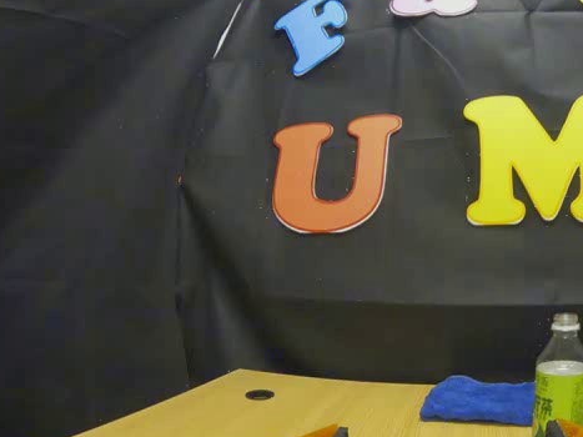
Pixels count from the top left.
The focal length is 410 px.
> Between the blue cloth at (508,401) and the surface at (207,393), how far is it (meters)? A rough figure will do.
0.53m.
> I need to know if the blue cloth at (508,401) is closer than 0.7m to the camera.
Yes.
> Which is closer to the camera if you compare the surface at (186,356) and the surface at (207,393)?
The surface at (207,393).
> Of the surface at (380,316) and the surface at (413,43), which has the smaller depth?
The surface at (380,316).
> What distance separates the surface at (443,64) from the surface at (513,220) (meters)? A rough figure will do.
0.43m.
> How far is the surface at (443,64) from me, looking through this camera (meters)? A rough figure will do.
0.78m.
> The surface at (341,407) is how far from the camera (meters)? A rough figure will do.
0.56m.
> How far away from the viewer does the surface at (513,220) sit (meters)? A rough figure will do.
0.62m.
